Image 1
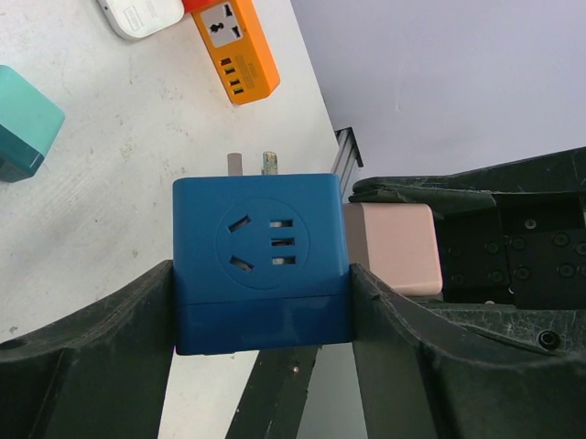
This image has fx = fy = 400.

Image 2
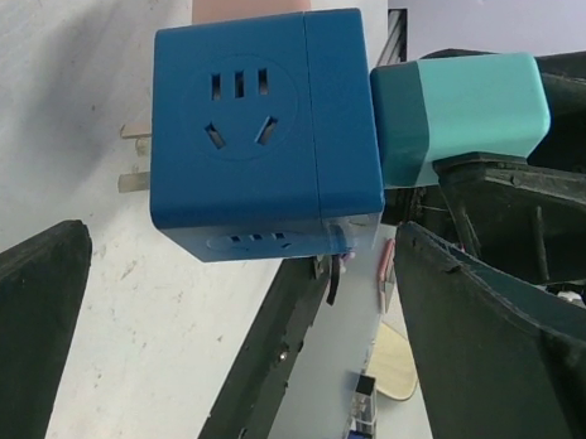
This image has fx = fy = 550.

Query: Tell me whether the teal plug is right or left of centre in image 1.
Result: left
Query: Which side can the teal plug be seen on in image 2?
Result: right
